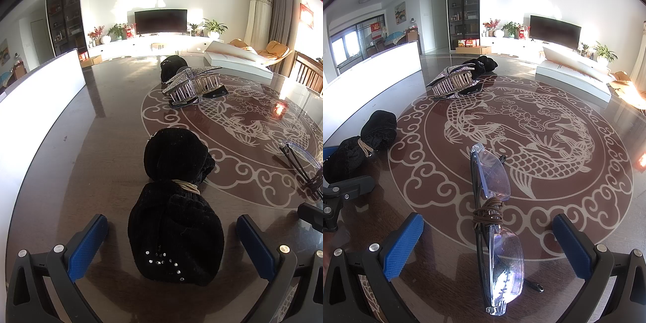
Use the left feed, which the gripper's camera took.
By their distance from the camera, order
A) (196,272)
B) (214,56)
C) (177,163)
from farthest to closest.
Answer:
(214,56)
(177,163)
(196,272)

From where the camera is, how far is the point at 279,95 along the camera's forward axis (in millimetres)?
253

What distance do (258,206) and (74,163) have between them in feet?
0.624

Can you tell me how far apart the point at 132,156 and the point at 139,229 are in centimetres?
8.6

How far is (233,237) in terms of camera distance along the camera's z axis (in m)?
0.095

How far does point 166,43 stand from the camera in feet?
6.807

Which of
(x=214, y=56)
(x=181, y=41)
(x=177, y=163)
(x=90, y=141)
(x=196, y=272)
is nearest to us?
(x=196, y=272)

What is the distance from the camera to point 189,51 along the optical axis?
2.153m

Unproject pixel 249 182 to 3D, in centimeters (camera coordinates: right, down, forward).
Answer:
(8.1, 1.8, 12.4)

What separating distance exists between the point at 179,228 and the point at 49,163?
176 millimetres

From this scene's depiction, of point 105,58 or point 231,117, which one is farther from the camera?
point 105,58

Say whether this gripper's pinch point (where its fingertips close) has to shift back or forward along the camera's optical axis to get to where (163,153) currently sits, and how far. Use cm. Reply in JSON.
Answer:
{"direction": "back", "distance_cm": 2.4}

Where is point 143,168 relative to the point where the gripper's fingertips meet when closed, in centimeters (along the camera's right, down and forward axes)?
(-2.4, -3.7, 1.3)

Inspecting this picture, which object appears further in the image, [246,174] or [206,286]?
[246,174]

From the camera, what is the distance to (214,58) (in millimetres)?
336

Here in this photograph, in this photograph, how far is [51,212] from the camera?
0.115 meters

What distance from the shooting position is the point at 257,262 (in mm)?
60

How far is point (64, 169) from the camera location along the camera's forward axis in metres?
0.146

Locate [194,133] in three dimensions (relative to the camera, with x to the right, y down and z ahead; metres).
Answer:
(0.037, -0.032, 0.167)

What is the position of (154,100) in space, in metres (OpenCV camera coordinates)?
(-0.010, -0.093, 0.219)

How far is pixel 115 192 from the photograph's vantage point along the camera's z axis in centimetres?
12.7

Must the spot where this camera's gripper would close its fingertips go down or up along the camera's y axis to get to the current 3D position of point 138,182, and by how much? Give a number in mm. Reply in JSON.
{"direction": "up", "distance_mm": 26}

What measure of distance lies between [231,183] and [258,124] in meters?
0.116

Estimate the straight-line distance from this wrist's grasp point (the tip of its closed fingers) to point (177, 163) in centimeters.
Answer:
5.1

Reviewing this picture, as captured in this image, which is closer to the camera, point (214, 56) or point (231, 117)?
point (231, 117)

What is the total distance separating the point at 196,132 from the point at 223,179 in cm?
6.5

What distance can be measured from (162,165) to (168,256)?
0.187 ft
